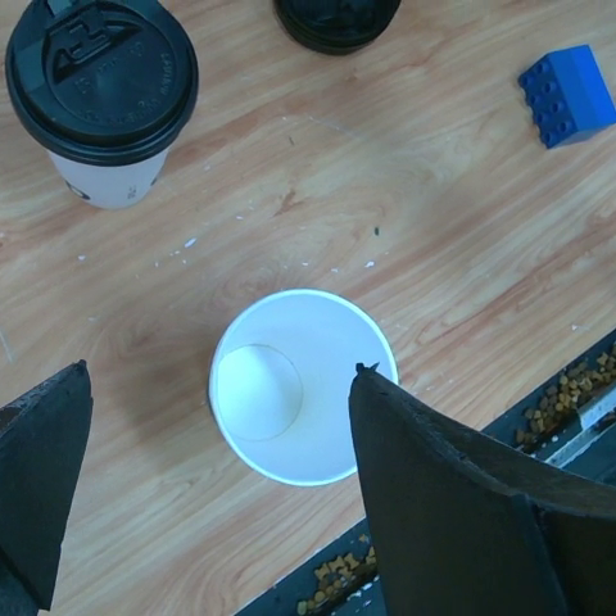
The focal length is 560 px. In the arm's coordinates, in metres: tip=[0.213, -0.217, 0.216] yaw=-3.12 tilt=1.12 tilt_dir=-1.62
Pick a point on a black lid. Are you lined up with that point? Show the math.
Black lid: at (100, 64)
Where the gripper would land if lowered straight down: (170, 412)
Offset right in the picture ~ -0.045 m
Offset up in the picture ~ 0.150 m
Picture right, in the arm's axes = (cos(yaw), sin(yaw)) = (cos(-3.12), sin(-3.12)) = (-1.000, -0.022)
Picture up, in the arm's axes = (-sin(yaw), cos(yaw)) = (0.022, -1.000)
Move = offset right * picture right + offset up * picture up = -0.045 * (-1.000, -0.022) + 0.150 * (0.022, -1.000) = (0.048, -0.149) m
Goal = tip + move = (0.213, -0.217) + (0.048, -0.149) = (0.261, -0.366) m
Distance to move = sqrt(0.048**2 + (-0.149)**2) = 0.157 m
Lined up (within 0.02 m)? 0.157 >= 0.02, so no
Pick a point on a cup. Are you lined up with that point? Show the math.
Cup: at (293, 347)
Where the gripper would land if lowered straight down: (170, 412)
Offset right in the picture ~ 0.072 m
Offset up in the picture ~ 0.039 m
Picture right, in the arm's axes = (cos(yaw), sin(yaw)) = (cos(-3.12), sin(-3.12)) = (-1.000, -0.022)
Picture up, in the arm's axes = (-sin(yaw), cos(yaw)) = (0.022, -1.000)
Move = offset right * picture right + offset up * picture up = 0.072 * (-1.000, -0.022) + 0.039 * (0.022, -1.000) = (-0.071, -0.041) m
Goal = tip + move = (0.213, -0.217) + (-0.071, -0.041) = (0.142, -0.258) m
Distance to move = sqrt((-0.071)**2 + (-0.041)**2) = 0.082 m
Lined up (within 0.02 m)? 0.082 >= 0.02, so no
